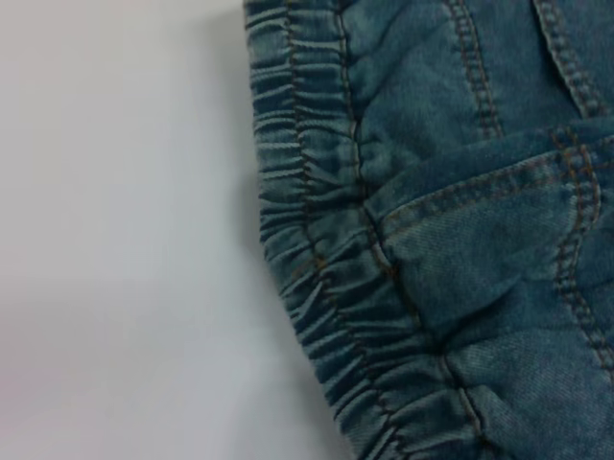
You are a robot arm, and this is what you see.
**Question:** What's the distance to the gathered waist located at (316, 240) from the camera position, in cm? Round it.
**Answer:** 23

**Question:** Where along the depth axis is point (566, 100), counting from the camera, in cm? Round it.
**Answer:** 25

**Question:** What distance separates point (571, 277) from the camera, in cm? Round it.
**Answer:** 22

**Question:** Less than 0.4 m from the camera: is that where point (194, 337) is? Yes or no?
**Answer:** Yes.

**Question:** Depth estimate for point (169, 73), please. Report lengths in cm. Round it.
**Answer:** 26

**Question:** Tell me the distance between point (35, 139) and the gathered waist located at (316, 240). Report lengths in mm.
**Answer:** 131

